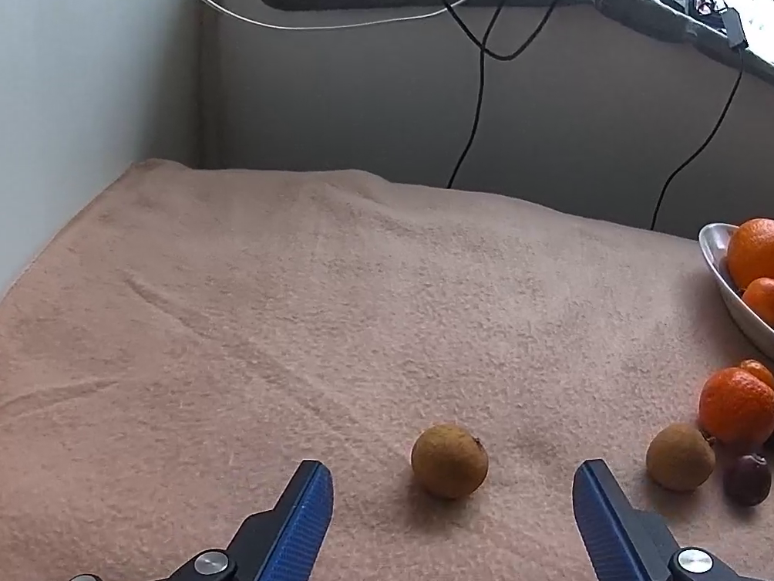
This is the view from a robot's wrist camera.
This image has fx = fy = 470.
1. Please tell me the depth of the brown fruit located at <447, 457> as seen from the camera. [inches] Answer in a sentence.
The depth is 5.7 inches.
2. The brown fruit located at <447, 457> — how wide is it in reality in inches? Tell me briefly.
The brown fruit located at <447, 457>: about 1.0 inches.
